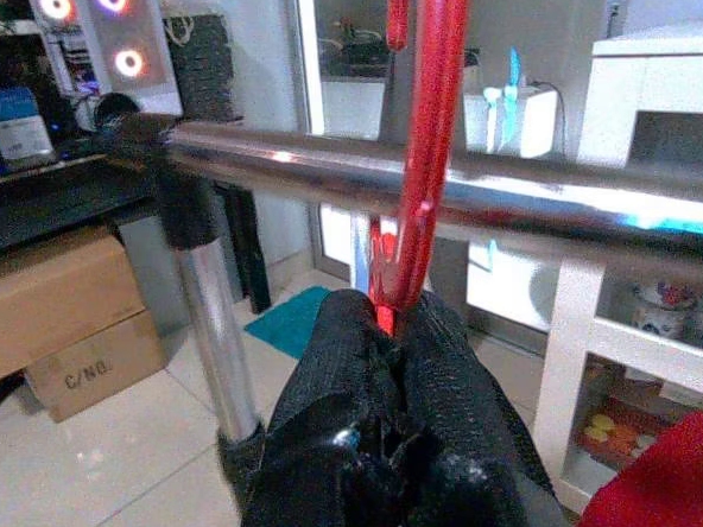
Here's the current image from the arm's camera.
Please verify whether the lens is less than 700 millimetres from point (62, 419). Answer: No.
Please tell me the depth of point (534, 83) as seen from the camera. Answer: About 1111 millimetres.
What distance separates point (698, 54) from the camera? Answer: Roughly 523 millimetres.
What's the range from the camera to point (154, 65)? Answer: It's 1153 millimetres away.
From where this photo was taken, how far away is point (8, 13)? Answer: About 1177 millimetres.
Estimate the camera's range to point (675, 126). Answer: Close to 566 millimetres.
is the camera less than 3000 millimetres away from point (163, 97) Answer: Yes.
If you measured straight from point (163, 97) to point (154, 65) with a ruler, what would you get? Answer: Straight line: 77 millimetres.
